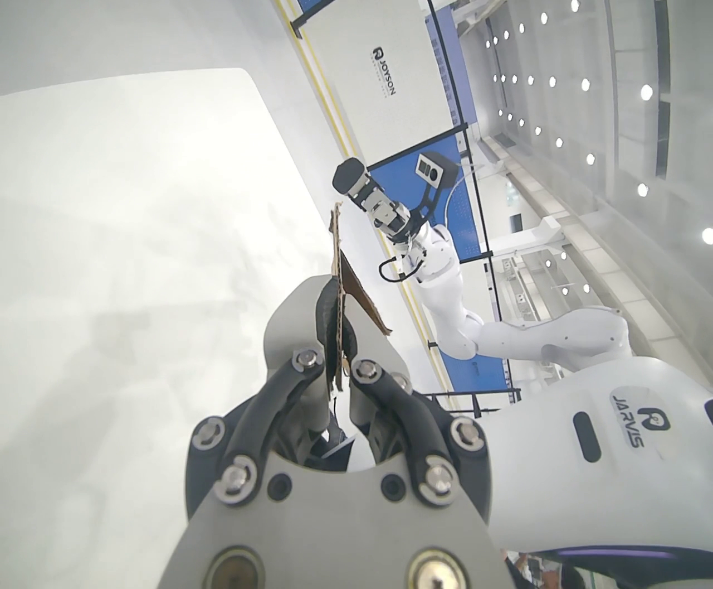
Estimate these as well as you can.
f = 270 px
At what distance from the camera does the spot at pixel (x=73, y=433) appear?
~22.4 centimeters
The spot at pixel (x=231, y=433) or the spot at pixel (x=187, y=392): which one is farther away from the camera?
the spot at pixel (x=187, y=392)
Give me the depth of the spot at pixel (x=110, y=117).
~29.3 centimeters
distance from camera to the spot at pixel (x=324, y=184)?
~225.1 centimeters
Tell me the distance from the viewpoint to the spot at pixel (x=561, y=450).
~34.9 centimeters
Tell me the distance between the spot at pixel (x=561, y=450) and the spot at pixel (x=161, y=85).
~76.9 centimeters
